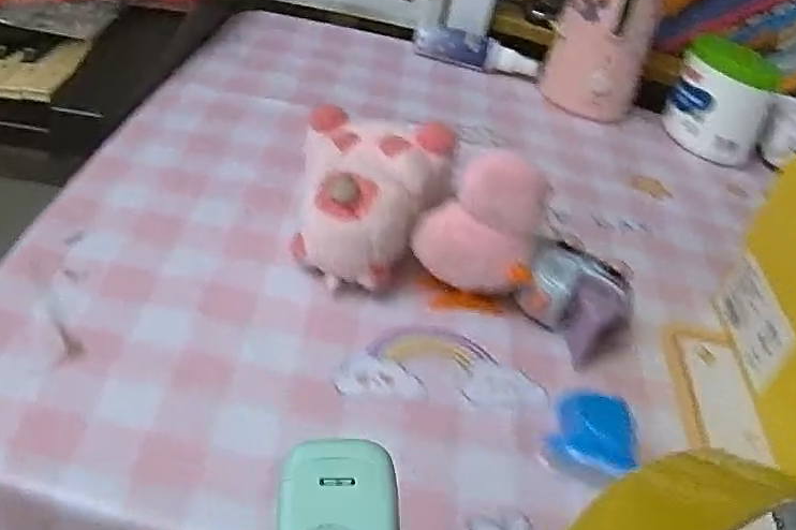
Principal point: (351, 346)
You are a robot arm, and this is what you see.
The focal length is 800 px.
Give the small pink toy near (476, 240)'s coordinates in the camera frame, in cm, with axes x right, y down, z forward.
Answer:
(6.6, -6.3, 40.0)
